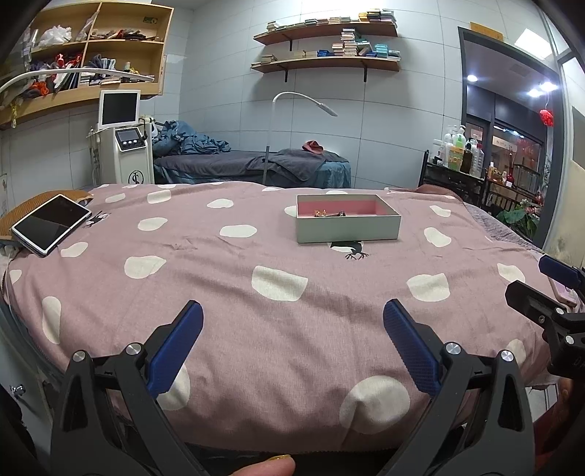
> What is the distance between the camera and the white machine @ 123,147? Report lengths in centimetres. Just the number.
104.3
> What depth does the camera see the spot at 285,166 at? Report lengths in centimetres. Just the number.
109.8
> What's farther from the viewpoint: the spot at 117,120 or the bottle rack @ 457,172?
spot at 117,120
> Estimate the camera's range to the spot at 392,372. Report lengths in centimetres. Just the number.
15.9
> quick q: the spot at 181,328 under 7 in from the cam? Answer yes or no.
yes
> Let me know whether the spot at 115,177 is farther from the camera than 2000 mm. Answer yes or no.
no
